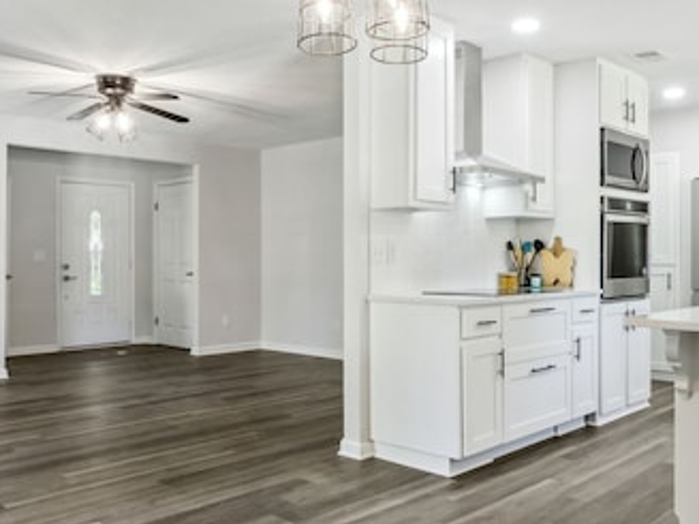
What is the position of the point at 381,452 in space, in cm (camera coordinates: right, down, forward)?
(18, 107, 386)

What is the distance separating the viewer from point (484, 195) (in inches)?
190

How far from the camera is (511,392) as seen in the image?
3.81m

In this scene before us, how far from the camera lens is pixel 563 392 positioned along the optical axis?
4.23 metres

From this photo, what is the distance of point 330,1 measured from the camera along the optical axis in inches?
81.5

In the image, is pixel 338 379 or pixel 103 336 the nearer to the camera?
pixel 338 379

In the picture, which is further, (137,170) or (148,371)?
(137,170)

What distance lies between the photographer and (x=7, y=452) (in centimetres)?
404

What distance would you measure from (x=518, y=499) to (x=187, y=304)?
6060 mm

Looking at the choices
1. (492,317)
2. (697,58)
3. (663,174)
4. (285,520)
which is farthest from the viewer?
(663,174)

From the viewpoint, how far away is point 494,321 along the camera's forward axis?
369 centimetres

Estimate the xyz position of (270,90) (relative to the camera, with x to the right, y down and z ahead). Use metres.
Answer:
(-0.64, -1.38, 5.59)

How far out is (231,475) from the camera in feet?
11.7

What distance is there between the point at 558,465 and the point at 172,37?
339cm

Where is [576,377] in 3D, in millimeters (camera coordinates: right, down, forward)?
(1440, 734, 4353)

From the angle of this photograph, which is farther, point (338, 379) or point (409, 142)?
point (338, 379)

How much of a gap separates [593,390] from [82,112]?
4258 mm

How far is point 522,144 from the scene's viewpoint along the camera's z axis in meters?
4.61

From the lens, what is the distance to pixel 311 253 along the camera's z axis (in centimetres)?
799

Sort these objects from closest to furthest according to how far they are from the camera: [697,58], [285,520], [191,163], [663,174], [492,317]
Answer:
[285,520] < [492,317] < [697,58] < [663,174] < [191,163]

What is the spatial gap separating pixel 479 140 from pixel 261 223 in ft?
15.9

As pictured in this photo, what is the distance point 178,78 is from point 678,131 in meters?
4.41

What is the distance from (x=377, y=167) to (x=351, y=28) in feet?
2.59
